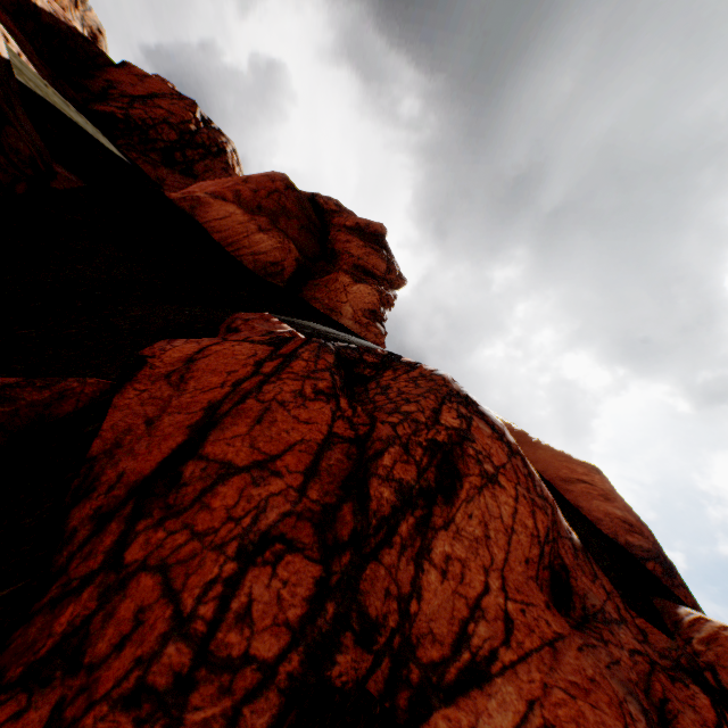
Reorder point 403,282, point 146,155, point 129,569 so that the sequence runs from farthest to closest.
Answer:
point 146,155 > point 403,282 > point 129,569

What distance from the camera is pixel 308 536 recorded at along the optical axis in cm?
313

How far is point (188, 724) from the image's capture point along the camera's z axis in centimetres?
221

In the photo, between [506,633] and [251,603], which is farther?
[506,633]

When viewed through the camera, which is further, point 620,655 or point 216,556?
point 620,655

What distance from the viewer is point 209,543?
2906 millimetres

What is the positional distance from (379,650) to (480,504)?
5.54 ft

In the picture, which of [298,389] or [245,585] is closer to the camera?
[245,585]

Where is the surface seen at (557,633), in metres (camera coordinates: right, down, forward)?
(1.89, 2.62, 3.55)

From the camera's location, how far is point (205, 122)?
3466 cm

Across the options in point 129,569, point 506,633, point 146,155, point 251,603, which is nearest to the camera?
point 251,603

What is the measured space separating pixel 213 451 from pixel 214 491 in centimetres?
53

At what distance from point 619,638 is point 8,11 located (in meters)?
39.9

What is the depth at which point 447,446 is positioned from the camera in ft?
13.6

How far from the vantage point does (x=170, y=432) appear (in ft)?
13.3

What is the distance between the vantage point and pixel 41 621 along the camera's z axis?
2.66 m

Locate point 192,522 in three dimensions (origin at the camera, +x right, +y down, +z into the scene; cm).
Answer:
(-143, 133, 304)

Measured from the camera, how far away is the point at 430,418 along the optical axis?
14.0ft

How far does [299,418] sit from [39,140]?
1207cm

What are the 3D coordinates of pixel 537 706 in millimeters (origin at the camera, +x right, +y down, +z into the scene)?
(1430, 2827, 3000)

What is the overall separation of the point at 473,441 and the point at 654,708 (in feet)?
9.97

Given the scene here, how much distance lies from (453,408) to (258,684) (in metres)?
3.21

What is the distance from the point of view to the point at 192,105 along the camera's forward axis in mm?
32844
